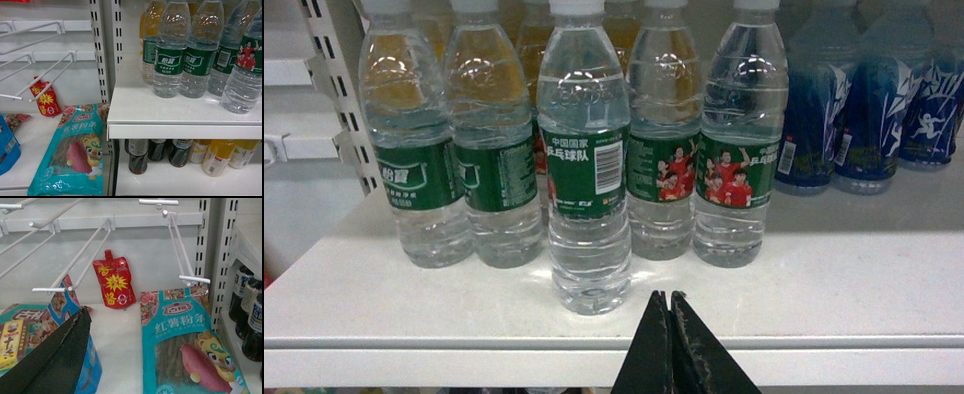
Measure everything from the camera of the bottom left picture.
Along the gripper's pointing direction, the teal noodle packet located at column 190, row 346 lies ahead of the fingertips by 26.2 cm.
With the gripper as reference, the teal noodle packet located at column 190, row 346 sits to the right.
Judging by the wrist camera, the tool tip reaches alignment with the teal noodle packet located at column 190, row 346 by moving down.
